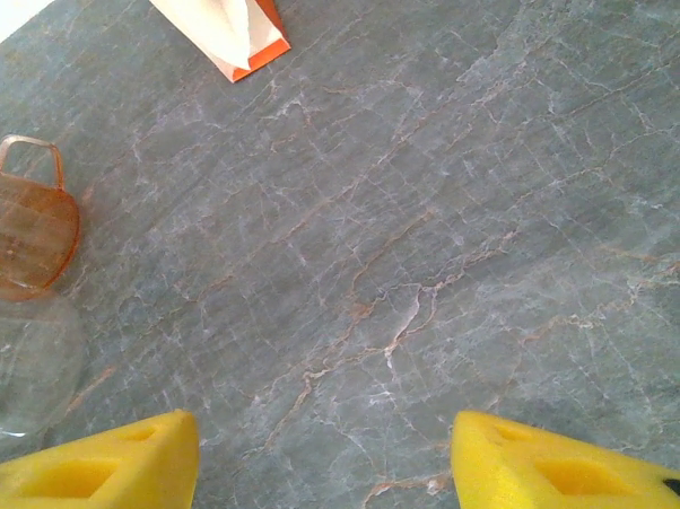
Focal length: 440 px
Query: Is the separation between the handle at (x=3, y=149) and the tool tip below 72 cm? (yes/no)
Result: Yes
